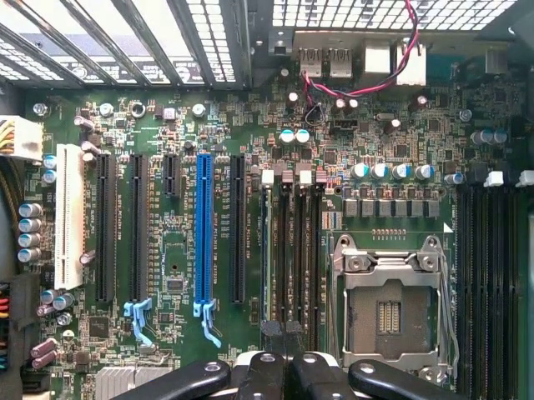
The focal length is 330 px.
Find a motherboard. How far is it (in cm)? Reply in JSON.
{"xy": [214, 221], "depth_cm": 20.9}
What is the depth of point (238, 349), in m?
0.208
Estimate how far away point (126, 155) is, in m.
0.209
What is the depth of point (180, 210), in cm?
20.9
